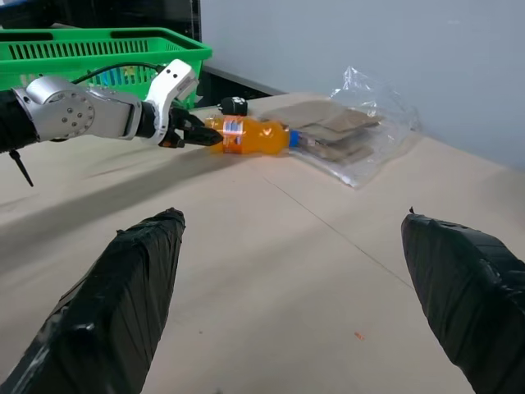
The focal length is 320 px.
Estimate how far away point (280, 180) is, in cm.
46.3
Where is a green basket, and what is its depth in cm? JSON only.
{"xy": [55, 49], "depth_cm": 67.2}
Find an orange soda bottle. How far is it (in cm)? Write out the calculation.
Location: (247, 135)
Edges: (221, 134), (297, 139)
Span in pixels = √((297 − 221)² + (139 − 134)²) = 76 px
Real span ≈ 12.2 cm
Distance = focal length × real span ÷ span in pixels = 320 × 12.2 ÷ 76 = 51.4 cm
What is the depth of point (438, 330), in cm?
7.8
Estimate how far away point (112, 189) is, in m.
0.43
